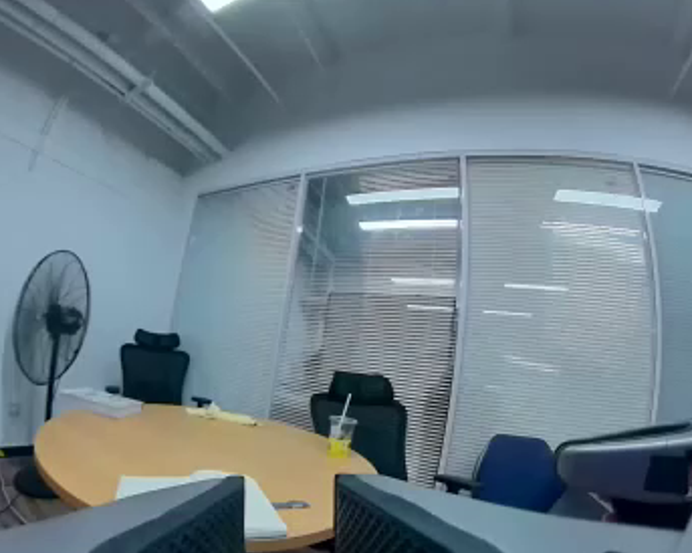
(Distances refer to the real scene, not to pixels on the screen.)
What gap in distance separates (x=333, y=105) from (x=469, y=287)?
1768 mm

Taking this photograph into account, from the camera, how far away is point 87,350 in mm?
1670

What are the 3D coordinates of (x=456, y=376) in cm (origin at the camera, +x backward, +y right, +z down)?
(-154.7, 60.1, 51.1)

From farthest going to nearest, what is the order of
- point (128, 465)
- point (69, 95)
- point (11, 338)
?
point (69, 95)
point (11, 338)
point (128, 465)

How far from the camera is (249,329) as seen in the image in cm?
199.5

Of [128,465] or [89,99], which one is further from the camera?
[89,99]

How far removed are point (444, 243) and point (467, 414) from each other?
0.968m

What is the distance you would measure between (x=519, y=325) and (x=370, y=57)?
7.861ft

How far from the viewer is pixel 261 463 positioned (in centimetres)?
68.9

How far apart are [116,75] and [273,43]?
140.6 cm

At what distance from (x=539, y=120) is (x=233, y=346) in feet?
8.461

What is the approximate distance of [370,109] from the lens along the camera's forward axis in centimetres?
225.8

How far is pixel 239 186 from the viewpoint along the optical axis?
2.433m

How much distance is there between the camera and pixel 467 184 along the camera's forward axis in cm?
186.7

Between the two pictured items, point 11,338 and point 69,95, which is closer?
point 11,338

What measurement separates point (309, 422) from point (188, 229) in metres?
1.988

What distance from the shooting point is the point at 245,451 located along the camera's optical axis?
2.501 ft

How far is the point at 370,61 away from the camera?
2.423m

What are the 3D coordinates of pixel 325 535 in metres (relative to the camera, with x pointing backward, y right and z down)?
(-0.426, -0.017, 0.459)

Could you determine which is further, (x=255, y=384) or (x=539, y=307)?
(x=255, y=384)

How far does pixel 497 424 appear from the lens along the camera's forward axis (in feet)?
4.636

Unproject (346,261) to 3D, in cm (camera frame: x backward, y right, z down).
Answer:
(-197.7, 0.2, -9.8)

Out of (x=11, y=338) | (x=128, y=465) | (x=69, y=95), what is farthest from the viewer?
(x=69, y=95)
